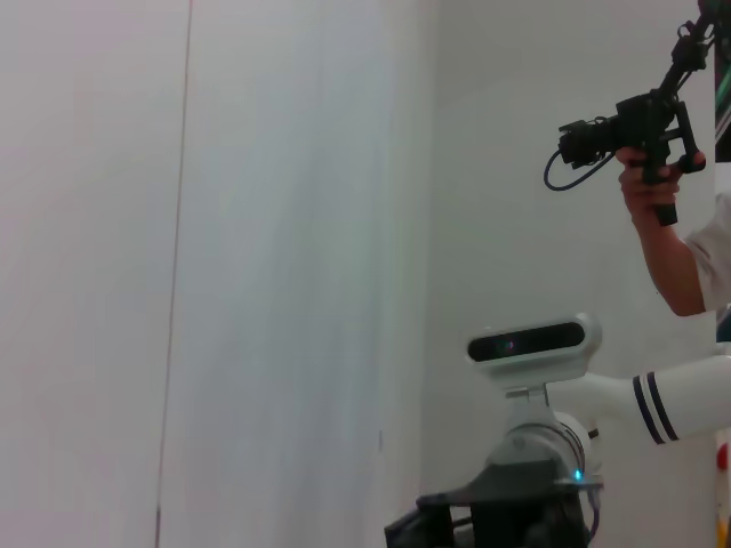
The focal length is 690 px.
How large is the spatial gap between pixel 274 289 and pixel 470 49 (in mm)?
1151

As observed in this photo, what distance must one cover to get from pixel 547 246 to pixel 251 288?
1.057m

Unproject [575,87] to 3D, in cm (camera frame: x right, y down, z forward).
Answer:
(54.4, -47.7, 175.8)

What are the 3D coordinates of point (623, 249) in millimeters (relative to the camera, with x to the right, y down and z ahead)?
(643, -67, 1700)

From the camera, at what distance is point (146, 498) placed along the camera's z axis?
68.8 centimetres

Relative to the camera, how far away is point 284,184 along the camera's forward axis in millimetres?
967

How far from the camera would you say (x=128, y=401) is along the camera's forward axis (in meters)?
0.656

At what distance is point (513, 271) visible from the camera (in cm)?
175.7

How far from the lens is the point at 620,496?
167.6cm

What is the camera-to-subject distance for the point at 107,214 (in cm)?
62.6

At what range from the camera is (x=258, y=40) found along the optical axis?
0.891 meters

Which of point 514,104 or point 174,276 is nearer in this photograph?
point 174,276

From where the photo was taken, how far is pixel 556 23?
1782 millimetres

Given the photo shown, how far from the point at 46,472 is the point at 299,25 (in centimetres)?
70.4

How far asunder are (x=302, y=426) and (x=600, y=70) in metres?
1.230

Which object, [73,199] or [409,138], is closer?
[73,199]

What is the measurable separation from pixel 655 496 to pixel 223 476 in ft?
4.041

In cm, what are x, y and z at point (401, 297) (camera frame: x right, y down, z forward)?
(9.8, 4.6, 156.3)

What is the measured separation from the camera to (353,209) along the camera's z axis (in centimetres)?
124.0

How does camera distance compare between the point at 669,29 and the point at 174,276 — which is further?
the point at 669,29

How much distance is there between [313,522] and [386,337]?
0.460 metres

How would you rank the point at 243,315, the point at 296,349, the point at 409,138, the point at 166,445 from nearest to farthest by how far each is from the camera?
1. the point at 166,445
2. the point at 243,315
3. the point at 296,349
4. the point at 409,138

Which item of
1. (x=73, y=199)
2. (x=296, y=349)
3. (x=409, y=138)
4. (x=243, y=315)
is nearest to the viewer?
(x=73, y=199)
